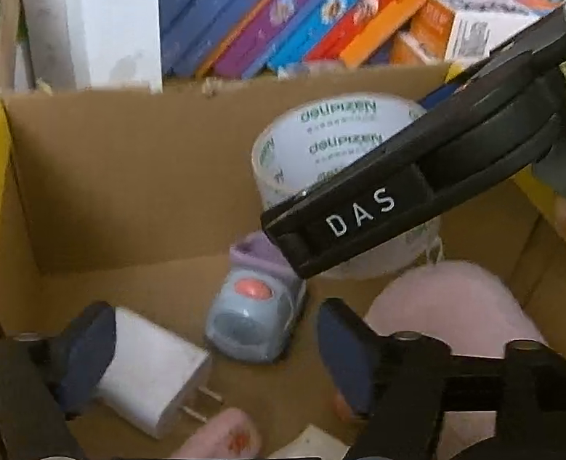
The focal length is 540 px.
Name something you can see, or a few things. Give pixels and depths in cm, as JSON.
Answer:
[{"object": "white charger", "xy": [154, 369], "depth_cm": 22.8}, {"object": "cardboard box", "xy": [138, 181], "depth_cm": 26.3}, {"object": "small grey toy car", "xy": [253, 318], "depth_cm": 24.3}, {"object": "pink plush", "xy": [457, 312], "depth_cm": 20.9}]

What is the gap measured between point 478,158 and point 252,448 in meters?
0.169

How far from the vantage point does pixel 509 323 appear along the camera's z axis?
0.681ft

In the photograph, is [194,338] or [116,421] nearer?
[116,421]

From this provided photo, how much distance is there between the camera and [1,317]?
176mm

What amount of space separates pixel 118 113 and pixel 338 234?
138mm

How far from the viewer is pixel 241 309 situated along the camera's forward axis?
24.4cm

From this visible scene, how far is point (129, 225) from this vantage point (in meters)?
0.281

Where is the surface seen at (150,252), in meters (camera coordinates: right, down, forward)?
(-0.074, 0.013, 0.299)

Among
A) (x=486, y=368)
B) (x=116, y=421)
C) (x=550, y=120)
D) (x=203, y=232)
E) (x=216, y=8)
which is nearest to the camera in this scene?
(x=486, y=368)

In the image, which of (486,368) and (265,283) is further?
(265,283)

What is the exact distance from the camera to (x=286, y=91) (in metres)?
0.254

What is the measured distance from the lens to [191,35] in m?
0.360

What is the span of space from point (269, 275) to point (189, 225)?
63mm

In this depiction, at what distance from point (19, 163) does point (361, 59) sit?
260mm

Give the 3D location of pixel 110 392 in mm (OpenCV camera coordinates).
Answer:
(-73, 72, 220)

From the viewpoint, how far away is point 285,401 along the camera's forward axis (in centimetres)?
25.2

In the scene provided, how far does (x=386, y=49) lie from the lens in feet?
1.337
